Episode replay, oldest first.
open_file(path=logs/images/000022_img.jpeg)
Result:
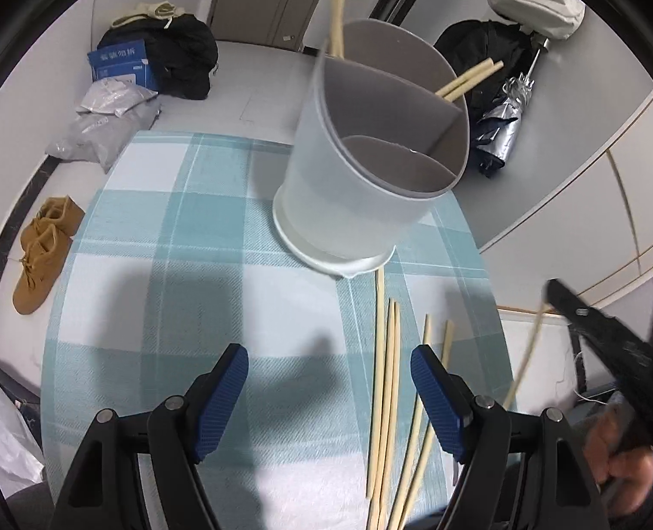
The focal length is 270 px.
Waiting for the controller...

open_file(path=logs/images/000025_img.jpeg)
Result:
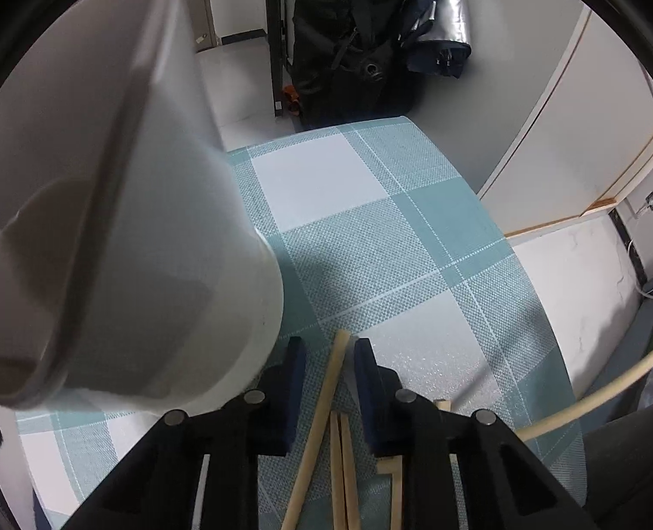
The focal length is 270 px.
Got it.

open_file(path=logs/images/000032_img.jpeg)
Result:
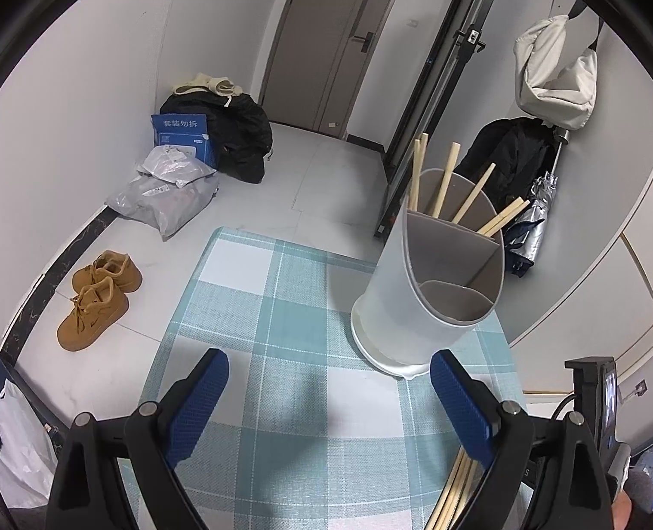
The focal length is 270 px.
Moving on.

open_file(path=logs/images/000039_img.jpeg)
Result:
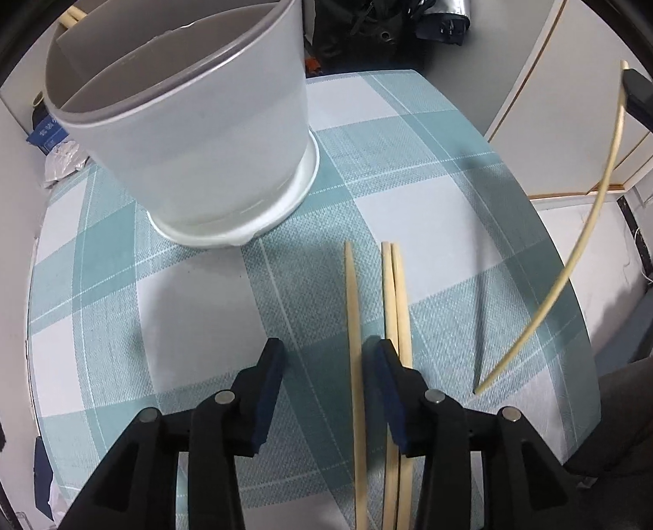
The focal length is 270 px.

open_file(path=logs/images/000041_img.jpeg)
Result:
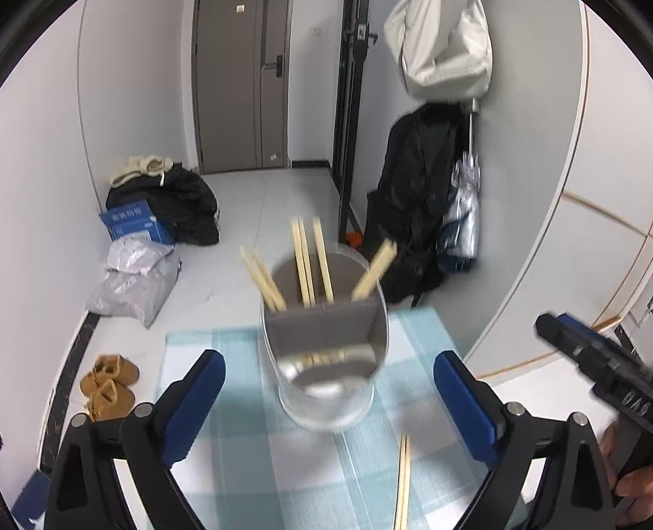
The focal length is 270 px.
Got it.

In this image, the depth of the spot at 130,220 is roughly 95.5 centimeters.
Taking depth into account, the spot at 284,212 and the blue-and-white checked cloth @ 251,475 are 151.9 centimeters apart.
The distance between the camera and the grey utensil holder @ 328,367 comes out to 22.0 centimeters.
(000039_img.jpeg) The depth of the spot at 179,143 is 7.7 centimeters.
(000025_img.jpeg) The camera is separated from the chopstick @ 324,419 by 10.7 centimeters.
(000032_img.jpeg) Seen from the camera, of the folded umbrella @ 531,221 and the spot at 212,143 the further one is the spot at 212,143.
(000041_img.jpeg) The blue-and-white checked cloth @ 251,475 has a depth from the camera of 21.2 centimeters.
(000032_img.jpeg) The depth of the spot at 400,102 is 196.1 centimeters.
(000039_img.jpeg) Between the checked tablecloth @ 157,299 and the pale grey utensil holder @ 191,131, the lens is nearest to the pale grey utensil holder.
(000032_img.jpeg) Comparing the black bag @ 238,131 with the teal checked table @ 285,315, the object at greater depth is the black bag.
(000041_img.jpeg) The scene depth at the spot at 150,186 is 96.0 centimeters.
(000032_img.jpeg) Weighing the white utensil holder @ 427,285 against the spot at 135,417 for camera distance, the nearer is the spot at 135,417.
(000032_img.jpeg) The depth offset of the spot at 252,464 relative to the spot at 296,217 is -100.3 centimeters.
